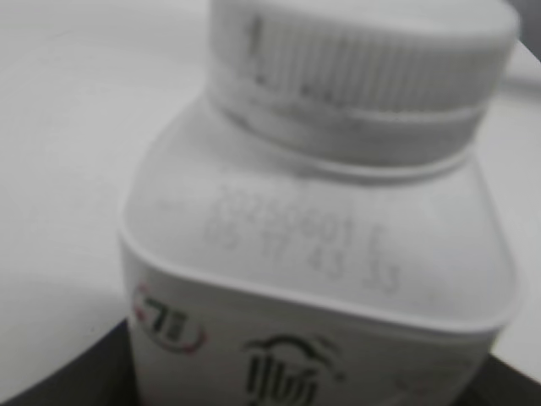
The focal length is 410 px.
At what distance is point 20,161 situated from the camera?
0.647 feet

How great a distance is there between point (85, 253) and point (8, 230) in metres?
0.033

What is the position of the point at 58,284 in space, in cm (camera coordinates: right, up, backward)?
(-8.0, -3.5, -15.7)

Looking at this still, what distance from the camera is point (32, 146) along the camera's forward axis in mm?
205

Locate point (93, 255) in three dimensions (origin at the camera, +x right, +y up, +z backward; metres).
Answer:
(-0.072, -0.026, -0.168)

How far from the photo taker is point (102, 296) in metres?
0.157

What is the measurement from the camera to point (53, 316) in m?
0.148

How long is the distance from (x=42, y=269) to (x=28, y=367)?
38 millimetres

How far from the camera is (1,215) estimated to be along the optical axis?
175mm

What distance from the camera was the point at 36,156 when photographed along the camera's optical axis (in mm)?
201

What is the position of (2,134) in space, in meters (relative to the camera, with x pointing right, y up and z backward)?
(-0.134, 0.028, -0.208)

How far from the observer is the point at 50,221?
17.6 centimetres

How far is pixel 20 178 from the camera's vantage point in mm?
190

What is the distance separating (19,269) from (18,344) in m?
0.031

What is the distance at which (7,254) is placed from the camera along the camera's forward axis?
16.3 centimetres
